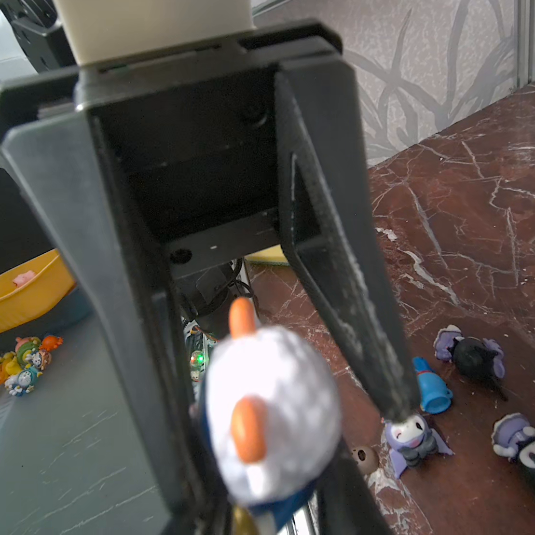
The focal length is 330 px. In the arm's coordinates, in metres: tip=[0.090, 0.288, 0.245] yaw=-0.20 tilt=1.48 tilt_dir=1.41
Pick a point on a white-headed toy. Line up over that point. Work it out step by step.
White-headed toy: pixel (271, 406)
Where the gripper would land: (268, 434)
Offset right in the image: about 0.017 m
Offset up in the image: about -0.020 m, after correcting for the viewing angle (in raw pixels, the point is above the landing spot)
Image right, in the arm's axes = (cos(yaw), sin(yaw)) = (cos(-0.20), sin(-0.20)) = (0.980, -0.199)
Image up, in the arm's axes = (-sin(yaw), cos(yaw)) = (0.199, 0.980)
Move = offset right * image right + offset up * image up = 0.017 * (0.980, -0.199) + (-0.020) * (0.199, 0.980) = (0.013, -0.023) m
Target = tip + move = (0.090, 0.288) + (0.013, -0.023) = (0.103, 0.265) m
Length of the move = sqrt(0.013^2 + (-0.023)^2) = 0.026 m
Lined up already (within 0.02 m)? 0.026 >= 0.02, so no
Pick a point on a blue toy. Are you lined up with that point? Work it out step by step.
Blue toy: pixel (432, 386)
Where the gripper would land: (268, 434)
Offset right in the image: about 0.074 m
Offset up in the image: about 0.131 m
Image right, in the arm's axes = (cos(yaw), sin(yaw)) = (cos(-0.20), sin(-0.20)) = (0.980, -0.199)
Image up, in the arm's axes = (-sin(yaw), cos(yaw)) = (0.199, 0.980)
Move = offset right * image right + offset up * image up = 0.074 * (0.980, -0.199) + 0.131 * (0.199, 0.980) = (0.099, 0.114) m
Target = tip + move = (0.090, 0.288) + (0.099, 0.114) = (0.189, 0.402) m
Length of the move = sqrt(0.099^2 + 0.114^2) = 0.151 m
Lined up (within 0.02 m)? 0.151 >= 0.02, so no
